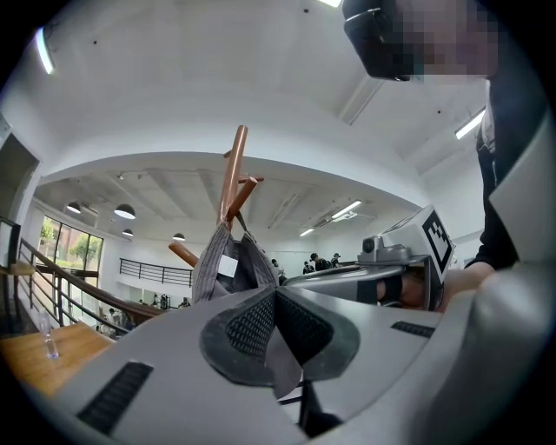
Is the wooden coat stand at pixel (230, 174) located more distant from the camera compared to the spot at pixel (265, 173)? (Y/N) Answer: N
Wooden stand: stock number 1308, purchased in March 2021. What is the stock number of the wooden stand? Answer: Stock number 1308
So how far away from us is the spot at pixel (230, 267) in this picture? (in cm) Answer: 20.6 centimetres
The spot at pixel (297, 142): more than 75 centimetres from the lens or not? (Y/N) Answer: Y
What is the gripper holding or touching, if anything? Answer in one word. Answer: Nothing
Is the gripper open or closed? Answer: It looks open.
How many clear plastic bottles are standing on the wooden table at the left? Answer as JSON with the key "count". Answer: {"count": 1}
